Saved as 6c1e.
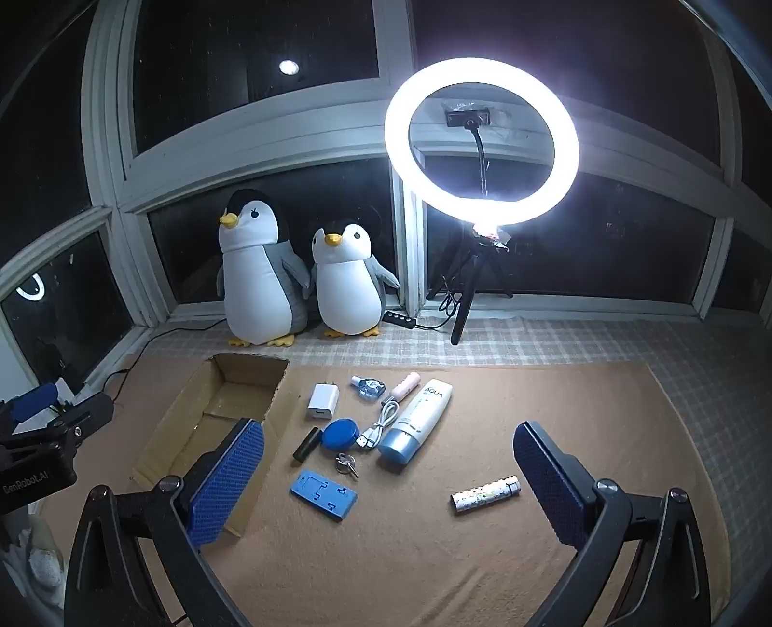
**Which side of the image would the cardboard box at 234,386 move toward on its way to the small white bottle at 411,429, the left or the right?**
right

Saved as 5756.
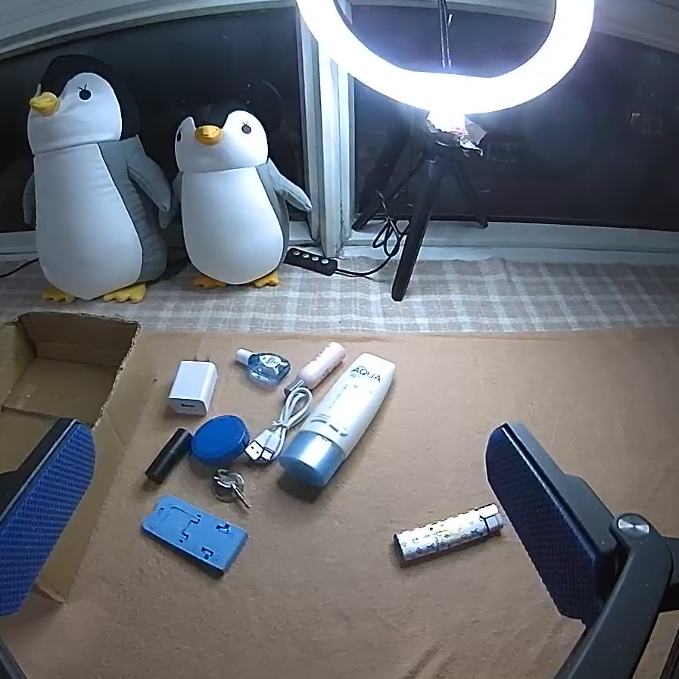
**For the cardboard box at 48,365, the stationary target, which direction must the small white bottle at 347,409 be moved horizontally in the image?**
left

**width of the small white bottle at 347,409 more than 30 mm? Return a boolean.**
true

